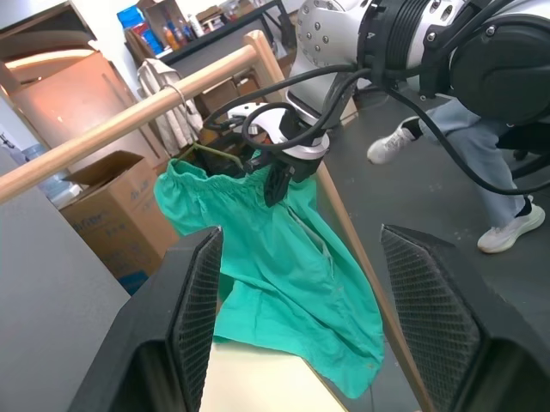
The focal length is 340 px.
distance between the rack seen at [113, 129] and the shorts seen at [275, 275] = 272 millimeters
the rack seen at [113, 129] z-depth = 422 millimeters
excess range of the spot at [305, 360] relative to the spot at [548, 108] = 150 millimeters
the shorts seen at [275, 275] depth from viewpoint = 418 millimeters
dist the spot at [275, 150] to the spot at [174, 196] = 135 millimeters
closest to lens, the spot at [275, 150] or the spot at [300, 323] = the spot at [275, 150]
